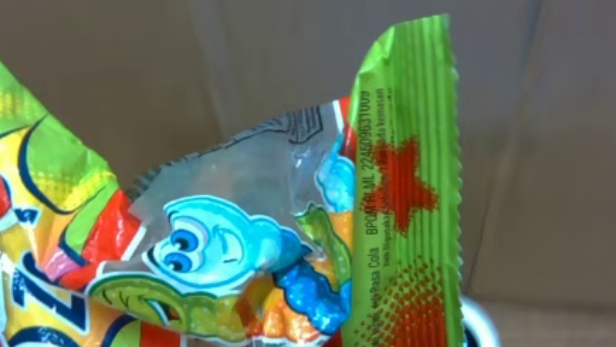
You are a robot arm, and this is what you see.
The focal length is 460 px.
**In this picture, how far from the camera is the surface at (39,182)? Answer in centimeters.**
9.6 cm

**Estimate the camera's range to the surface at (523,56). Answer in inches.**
7.8 in

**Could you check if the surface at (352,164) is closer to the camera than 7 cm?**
no

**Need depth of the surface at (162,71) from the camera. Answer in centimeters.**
22.8 cm

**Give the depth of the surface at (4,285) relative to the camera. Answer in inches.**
3.5 in

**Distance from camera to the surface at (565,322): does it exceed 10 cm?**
yes

